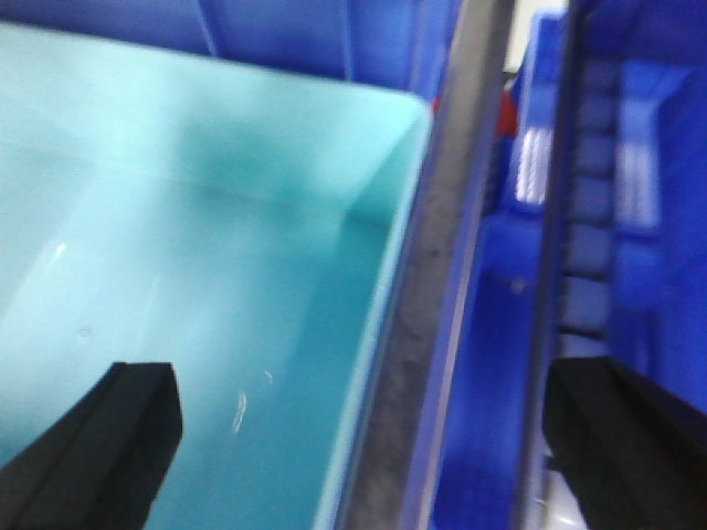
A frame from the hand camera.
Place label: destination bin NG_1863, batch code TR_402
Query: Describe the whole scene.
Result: A smooth teal bin with a few light scuff marks fills the left side of the view, and no objects can be seen in it. To its right, grey rails run past blue plastic surfaces, with a small red item near the top. Two dark, blurry gripper fingers show at the lower edges.
Query: Is the point at <241, 155> nearer the camera than the point at <612, 48>, or is it the reverse?
Result: The closer one is the point at <241, 155>.
Query: Which has the larger distance to the camera, the point at <273, 424> or the point at <583, 315>?
Result: The point at <583, 315> is farther.
Query: Along the viewing direction, how far away is the point at <387, 28>?
Result: Around 0.254 meters.
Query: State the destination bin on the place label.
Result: The destination bin is NG_1863.
Query: Which is closer: the point at <678, 488>, the grey rail at <442, 277>?
Result: Should be the point at <678, 488>.
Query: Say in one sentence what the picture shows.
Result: A close view from between two dark gripper fingers shows a teal container next to grey rails and blue plastic parts.
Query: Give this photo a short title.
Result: Empty teal bin beside metal rails
